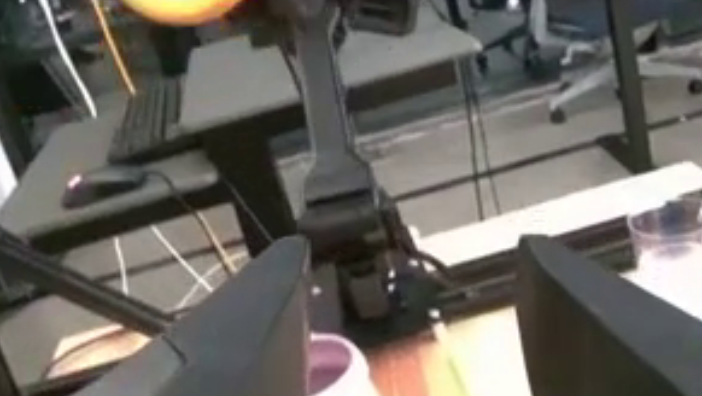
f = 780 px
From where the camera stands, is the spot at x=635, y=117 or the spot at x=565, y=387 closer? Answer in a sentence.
Of the spot at x=635, y=117 and the spot at x=565, y=387, the lower depth value goes to the spot at x=565, y=387.
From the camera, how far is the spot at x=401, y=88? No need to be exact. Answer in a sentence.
The spot at x=401, y=88 has a depth from the camera of 1.2 m.
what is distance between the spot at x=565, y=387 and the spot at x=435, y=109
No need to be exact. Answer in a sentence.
From the spot at x=565, y=387 to the spot at x=435, y=109 it is 4.1 m.
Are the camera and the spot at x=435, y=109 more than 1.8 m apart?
yes
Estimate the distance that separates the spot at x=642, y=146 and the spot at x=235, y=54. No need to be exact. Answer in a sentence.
The actual distance between the spot at x=642, y=146 and the spot at x=235, y=54 is close to 2.0 m.
